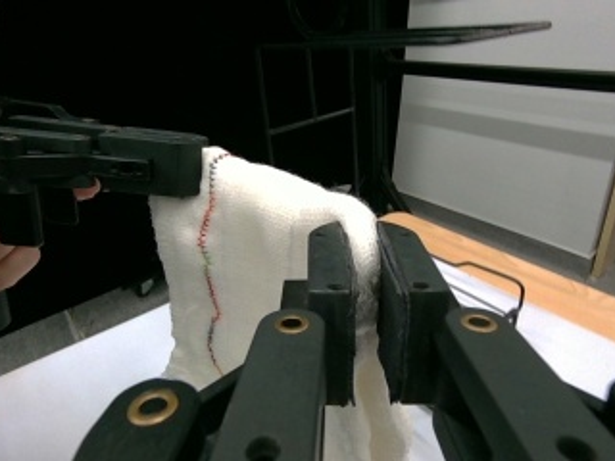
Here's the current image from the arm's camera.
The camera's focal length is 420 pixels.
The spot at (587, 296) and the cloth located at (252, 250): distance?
Around 43.4 centimeters.
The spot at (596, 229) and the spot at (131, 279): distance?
Around 156.3 centimeters.
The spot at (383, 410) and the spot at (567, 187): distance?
Around 146.5 centimeters.
